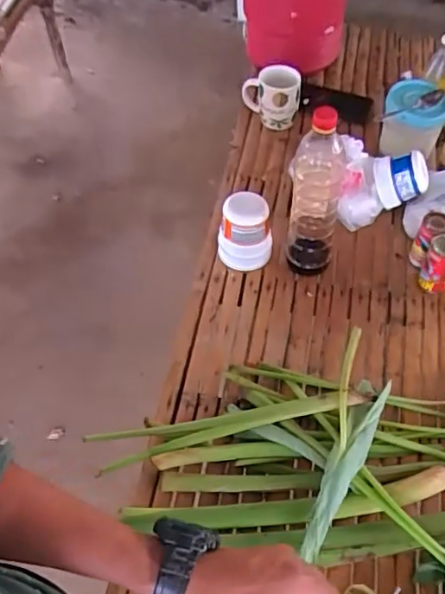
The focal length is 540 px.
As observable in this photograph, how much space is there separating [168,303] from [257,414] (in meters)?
1.181

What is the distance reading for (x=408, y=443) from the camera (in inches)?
29.03

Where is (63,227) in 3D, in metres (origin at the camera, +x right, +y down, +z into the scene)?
(-0.565, -0.224, 2.136)

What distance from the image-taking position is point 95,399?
174.7 cm

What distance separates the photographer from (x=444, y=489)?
2.179ft

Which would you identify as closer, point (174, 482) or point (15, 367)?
point (174, 482)

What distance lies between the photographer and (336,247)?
100.1 cm

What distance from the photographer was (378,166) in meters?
1.035

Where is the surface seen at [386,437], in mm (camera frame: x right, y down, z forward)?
(238, 204, 745)

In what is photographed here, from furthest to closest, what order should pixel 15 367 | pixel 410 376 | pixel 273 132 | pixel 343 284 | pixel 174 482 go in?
pixel 15 367
pixel 273 132
pixel 343 284
pixel 410 376
pixel 174 482

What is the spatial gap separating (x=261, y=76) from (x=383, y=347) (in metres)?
0.637

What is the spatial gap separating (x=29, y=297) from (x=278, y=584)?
6.002ft

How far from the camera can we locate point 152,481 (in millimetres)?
736

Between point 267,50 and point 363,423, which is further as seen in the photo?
point 267,50

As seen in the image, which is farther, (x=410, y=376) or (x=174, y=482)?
(x=410, y=376)

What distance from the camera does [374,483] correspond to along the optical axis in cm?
67.0

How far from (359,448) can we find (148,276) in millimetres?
1401

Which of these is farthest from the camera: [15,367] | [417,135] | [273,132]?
[15,367]

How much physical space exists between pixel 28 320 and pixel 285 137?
118.8 centimetres

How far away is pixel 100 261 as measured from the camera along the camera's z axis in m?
2.058

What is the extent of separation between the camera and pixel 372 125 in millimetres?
1111

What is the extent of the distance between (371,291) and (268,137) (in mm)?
469

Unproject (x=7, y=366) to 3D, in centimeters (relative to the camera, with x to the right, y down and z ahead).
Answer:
(-72.8, 25.3, 192.7)
